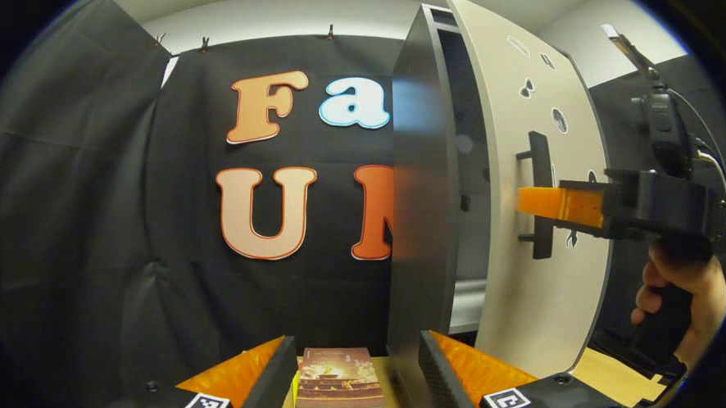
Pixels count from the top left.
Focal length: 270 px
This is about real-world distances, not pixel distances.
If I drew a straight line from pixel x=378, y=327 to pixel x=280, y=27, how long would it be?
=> approximately 133.4 centimeters
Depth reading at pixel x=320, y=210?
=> approximately 72.8 centimeters
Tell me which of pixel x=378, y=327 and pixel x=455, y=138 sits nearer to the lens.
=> pixel x=455, y=138
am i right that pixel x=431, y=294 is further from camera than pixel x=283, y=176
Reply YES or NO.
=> NO
